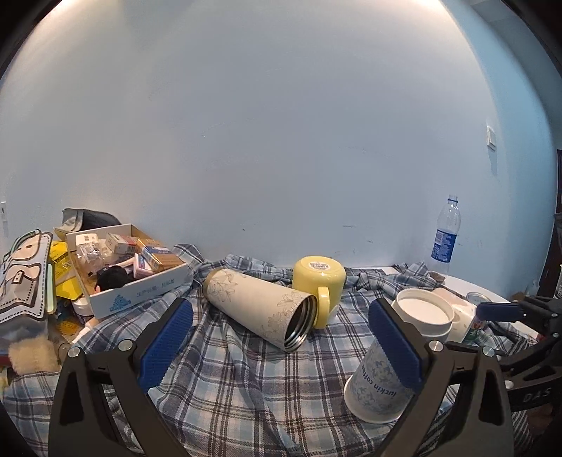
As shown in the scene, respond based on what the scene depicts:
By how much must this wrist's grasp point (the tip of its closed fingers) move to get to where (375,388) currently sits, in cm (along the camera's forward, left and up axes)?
(1.1, -8.2, -9.7)

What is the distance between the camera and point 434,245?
1.564ft

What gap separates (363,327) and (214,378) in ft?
0.804

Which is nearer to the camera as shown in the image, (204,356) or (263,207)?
(204,356)

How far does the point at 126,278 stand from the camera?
0.249 meters

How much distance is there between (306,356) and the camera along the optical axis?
257mm

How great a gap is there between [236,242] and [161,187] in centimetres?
22.3

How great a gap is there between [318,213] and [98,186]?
22.82 inches

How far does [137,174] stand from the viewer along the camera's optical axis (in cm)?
41.5

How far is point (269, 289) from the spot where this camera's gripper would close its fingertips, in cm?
15.6

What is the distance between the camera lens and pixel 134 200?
43.1 cm

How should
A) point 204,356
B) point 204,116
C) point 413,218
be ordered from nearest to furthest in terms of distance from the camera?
point 204,356 < point 204,116 < point 413,218

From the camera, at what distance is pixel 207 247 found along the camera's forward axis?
49.3cm

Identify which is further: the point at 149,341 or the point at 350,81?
the point at 350,81

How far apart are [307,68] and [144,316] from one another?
58.6 centimetres

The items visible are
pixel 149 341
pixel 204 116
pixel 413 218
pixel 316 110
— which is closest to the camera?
pixel 149 341

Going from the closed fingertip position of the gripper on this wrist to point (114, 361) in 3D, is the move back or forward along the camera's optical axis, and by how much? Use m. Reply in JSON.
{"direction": "back", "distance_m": 0.080}

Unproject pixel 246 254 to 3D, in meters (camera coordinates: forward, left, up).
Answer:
(0.513, 0.083, -0.041)

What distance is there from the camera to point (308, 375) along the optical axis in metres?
0.226

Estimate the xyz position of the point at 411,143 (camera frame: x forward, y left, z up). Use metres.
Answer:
(0.487, -0.368, 0.265)

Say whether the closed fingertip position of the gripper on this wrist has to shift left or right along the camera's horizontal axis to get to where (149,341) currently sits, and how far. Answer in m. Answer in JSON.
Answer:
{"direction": "left", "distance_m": 0.052}

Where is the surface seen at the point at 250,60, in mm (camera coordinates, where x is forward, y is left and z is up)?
(374, 71, 411)

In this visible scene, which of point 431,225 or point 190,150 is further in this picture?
point 431,225

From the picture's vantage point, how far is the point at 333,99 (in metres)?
0.430

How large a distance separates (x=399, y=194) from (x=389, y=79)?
336mm

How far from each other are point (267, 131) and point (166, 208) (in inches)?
11.45

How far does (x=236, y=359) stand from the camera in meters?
0.224
